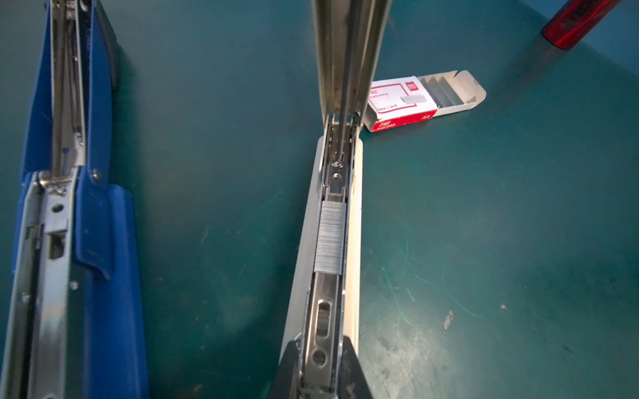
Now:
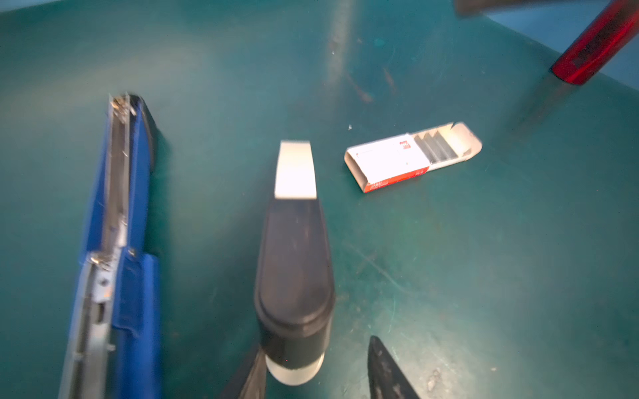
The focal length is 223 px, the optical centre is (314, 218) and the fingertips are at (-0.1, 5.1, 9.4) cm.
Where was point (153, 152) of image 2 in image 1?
[115, 67]
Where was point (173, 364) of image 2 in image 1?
[159, 312]
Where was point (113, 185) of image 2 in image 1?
[62, 94]
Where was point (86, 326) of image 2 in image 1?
[36, 262]
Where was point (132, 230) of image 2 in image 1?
[93, 151]
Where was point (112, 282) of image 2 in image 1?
[70, 207]
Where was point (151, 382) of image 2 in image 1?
[132, 332]
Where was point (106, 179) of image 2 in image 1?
[52, 84]
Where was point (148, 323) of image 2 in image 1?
[123, 264]
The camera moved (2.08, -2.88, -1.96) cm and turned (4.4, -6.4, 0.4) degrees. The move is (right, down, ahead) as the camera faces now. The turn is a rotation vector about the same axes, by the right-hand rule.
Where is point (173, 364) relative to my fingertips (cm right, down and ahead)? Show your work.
In image 1: (159, 312)
Lens distortion: small, but non-square pixels can throw off triangulation
Estimated depth ≈ 13.2 cm
Right of the camera ≈ -8.4 cm
Down from the camera ≈ 8.1 cm
Offset = (right, down, depth) − fingertips = (-8.4, 8.1, 13.2) − (-0.1, 5.1, 9.4) = (-8.3, 3.0, 3.8) cm
Would closing now pinch that exact spot? no
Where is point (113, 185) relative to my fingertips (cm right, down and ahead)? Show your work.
In image 1: (62, 94)
Lens distortion: small
With the camera's turn undone = (62, 94) rotated by (-4.4, 6.4, -0.4) degrees = (119, 128)
Parallax in y = 128 − 185 = -57 px
Pixels from centre = 128 − 218 = -90 px
Depth = (focal length × move down − pixels from centre × move ahead) / parallax = (223 × (-2.88) − (-90) × (-1.96)) / (-57) = (-642.24 − 176.4) / (-57) = -818.64 / (-57) = 14.4 cm
Right of the camera = (x − centre x) × depth / focal length = (113 − 314) × 14.4 / 223 = -13.0 cm
Down from the camera = (y − centre y) × depth / focal length = (185 − 218) × 14.4 / 223 = -2.1 cm
Offset = (right, down, depth) − fingertips = (-13.0, -2.1, 14.4) − (-0.1, 5.1, 9.4) = (-12.9, -7.2, 5.0) cm
Would closing now pinch that exact spot? no
